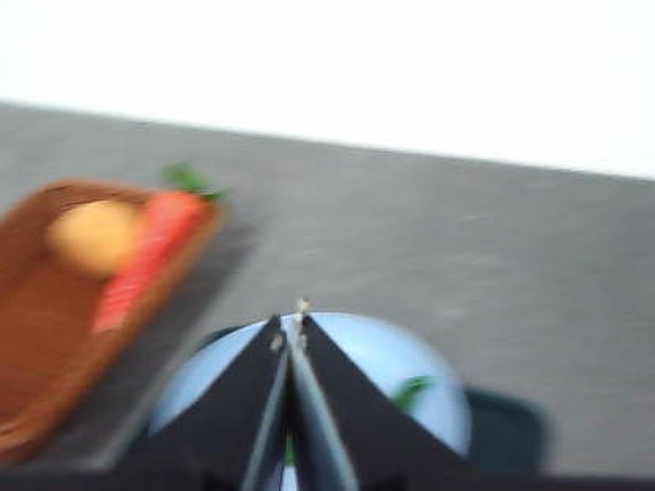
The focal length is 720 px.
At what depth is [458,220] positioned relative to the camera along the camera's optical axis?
727mm

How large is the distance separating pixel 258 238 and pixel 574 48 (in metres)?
0.363

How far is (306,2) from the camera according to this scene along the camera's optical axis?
2.536 ft

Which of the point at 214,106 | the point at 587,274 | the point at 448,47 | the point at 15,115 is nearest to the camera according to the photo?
the point at 587,274

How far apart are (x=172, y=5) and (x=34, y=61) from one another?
24.3 centimetres

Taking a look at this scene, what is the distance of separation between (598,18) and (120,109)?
0.597 meters

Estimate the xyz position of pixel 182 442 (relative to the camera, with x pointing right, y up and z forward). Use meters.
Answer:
(-0.017, -0.023, 0.086)

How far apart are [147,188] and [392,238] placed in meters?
0.289

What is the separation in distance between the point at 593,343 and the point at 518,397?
0.087 meters

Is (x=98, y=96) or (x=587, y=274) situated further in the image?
(x=98, y=96)

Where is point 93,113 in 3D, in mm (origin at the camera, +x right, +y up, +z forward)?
(-323, 181, 968)

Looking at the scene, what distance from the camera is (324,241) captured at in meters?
0.708

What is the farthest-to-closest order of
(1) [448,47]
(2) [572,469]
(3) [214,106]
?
(3) [214,106]
(1) [448,47]
(2) [572,469]

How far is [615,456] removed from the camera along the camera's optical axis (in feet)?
1.632

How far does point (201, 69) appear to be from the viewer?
87.0 cm

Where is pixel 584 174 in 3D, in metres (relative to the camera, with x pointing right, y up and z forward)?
(0.276, 0.077, 0.789)

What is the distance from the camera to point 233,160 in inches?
33.43

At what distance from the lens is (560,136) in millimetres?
776

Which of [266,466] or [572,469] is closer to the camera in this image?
[266,466]

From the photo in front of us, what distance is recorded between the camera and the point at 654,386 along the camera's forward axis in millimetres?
544

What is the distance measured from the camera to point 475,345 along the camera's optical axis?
58.6cm

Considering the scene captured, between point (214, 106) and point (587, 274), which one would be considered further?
point (214, 106)

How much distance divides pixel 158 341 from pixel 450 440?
0.249 metres
